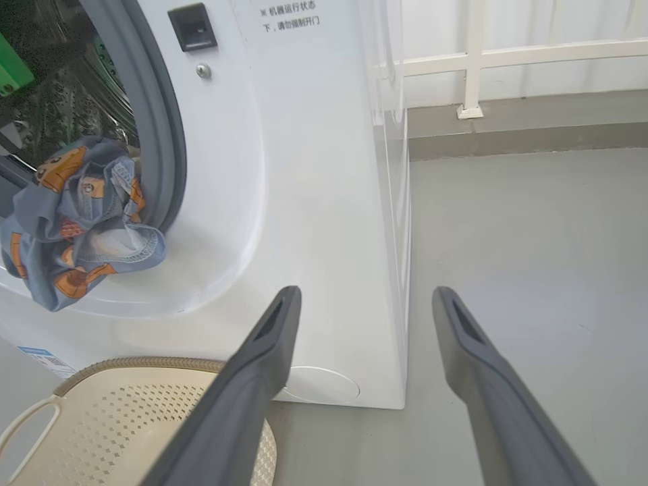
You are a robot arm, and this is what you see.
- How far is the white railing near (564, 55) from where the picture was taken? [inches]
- 29.5 inches
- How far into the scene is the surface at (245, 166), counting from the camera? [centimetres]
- 23.8 centimetres
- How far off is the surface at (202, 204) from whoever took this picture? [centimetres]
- 27.4 centimetres
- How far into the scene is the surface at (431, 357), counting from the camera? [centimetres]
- 47.8 centimetres
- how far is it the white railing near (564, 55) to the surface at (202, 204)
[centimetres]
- 95.5 centimetres
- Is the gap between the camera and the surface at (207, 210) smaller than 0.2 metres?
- no
